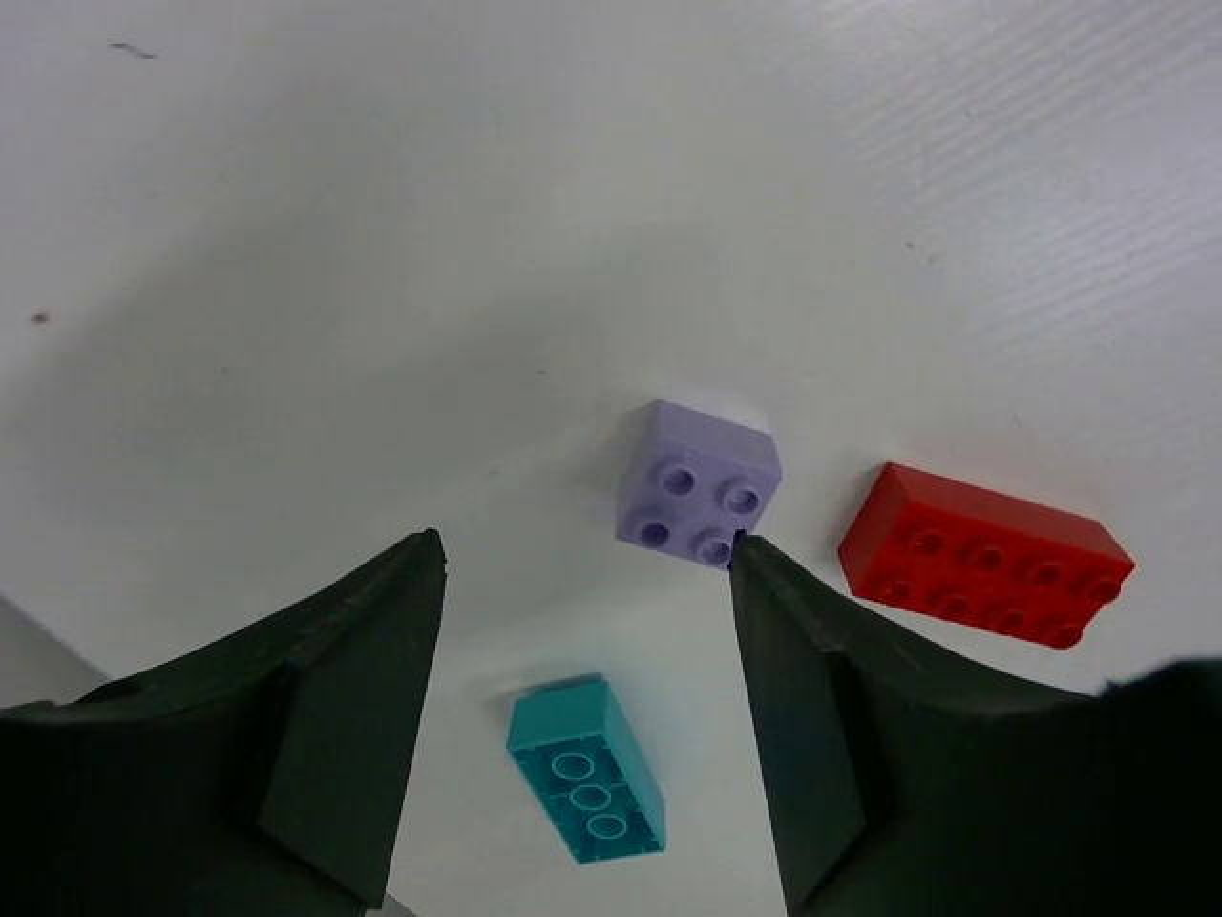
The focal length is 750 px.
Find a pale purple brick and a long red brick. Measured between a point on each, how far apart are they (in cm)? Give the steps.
Pale purple brick: pixel (699, 484), depth ≈ 17.4 cm
Long red brick: pixel (986, 554), depth ≈ 18.4 cm
Gap across the image ≈ 7.4 cm
Depth gap = 18.4 - 17.4 = 1.0 cm
Distance = sqrt(gap across the image^2 + depth gap^2) = sqrt(7.4^2 + 1.0^2) = 7.5 cm
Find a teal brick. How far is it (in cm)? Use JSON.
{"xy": [587, 768], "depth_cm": 22.9}
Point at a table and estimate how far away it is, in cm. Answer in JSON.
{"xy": [382, 230], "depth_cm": 16.8}
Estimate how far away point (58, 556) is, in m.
0.221
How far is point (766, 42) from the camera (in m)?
0.146
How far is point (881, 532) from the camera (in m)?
0.187
